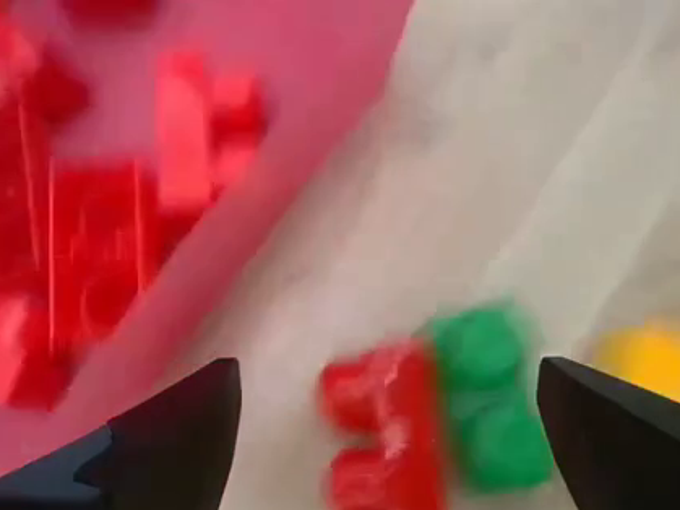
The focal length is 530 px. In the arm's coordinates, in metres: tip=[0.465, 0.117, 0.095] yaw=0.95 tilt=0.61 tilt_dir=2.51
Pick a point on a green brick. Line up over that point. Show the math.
Green brick: pixel (487, 405)
Spot straight below the gripper: (368, 407)
Error right in the image ≈ 0.037 m
Error up in the image ≈ 0.000 m
Image right, in the arm's axes = (cos(yaw), sin(yaw)) = (cos(0.95), sin(0.95)) = (0.582, 0.813)
Image up, in the arm's axes = (-sin(yaw), cos(yaw)) = (-0.813, 0.582)
Move = error right × image right + error up × image up = 0.037 × (0.582, 0.813) + 0.000 × (-0.813, 0.582) = (0.022, 0.030) m
New position = tip + move = (0.465, 0.117) + (0.022, 0.030) = (0.487, 0.147) m
Distance to move = √(0.022² + 0.030²) = 0.037 m
Lined up before moving (within 0.02 m)? 0.037 ≥ 0.02, so no
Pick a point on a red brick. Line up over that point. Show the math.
Red brick: pixel (380, 447)
Spot straight below the gripper: (368, 407)
Error right in the image ≈ 0.004 m
Error up in the image ≈ -0.012 m
Image right, in the arm's axes = (cos(yaw), sin(yaw)) = (cos(0.95), sin(0.95)) = (0.582, 0.813)
Image up, in the arm's axes = (-sin(yaw), cos(yaw)) = (-0.813, 0.582)
Move = error right × image right + error up × image up = 0.004 × (0.582, 0.813) + (-0.012) × (-0.813, 0.582) = (0.012, -0.004) m
New position = tip + move = (0.465, 0.117) + (0.012, -0.004) = (0.477, 0.113) m
Distance to move = √(0.012² + (-0.004)²) = 0.013 m
Lined up before moving (within 0.02 m)? 0.013 < 0.02, so yes
